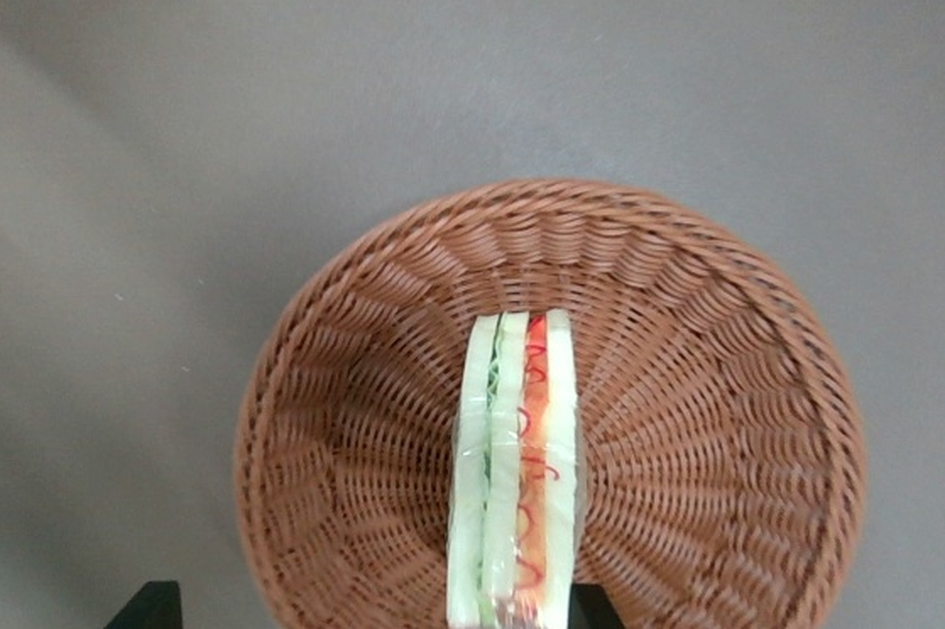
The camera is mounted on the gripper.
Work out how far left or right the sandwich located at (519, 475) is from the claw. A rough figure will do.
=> right by 5 centimeters
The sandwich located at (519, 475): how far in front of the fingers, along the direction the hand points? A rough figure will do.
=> around 10 centimeters
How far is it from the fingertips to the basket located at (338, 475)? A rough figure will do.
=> around 20 centimeters
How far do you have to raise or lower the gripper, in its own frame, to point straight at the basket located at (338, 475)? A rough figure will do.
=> down by 3 centimeters
